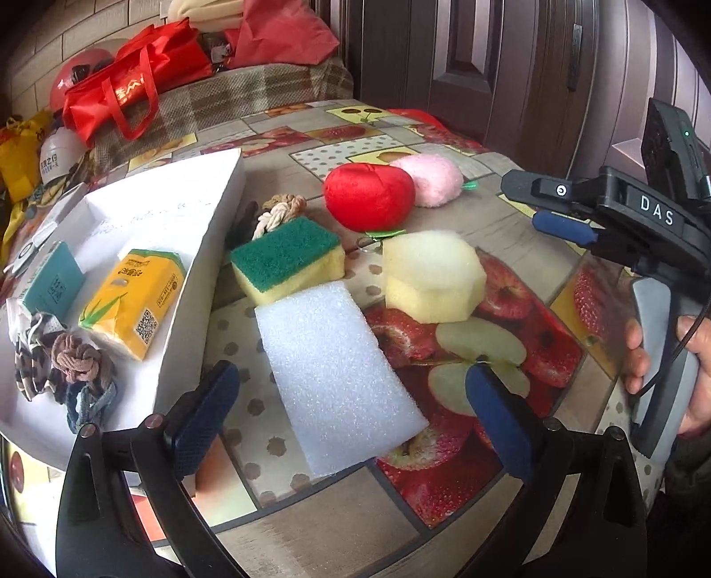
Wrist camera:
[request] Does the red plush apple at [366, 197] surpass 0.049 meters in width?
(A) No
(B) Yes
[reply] (B) Yes
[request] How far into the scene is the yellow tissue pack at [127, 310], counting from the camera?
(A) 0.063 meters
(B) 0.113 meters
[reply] (B) 0.113 meters
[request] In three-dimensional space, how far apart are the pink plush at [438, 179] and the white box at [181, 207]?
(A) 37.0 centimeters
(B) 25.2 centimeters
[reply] (B) 25.2 centimeters
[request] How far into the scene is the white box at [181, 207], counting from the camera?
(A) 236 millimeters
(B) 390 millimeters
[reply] (A) 236 millimeters
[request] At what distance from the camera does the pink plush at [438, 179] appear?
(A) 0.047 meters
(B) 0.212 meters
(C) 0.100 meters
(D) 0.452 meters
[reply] (B) 0.212 meters
